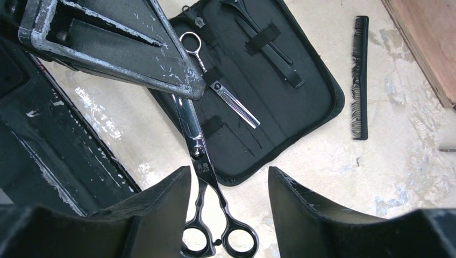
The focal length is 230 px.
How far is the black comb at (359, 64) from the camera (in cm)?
31.9
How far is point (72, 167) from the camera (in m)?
0.273
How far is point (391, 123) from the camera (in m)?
0.334
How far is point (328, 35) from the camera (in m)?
0.316
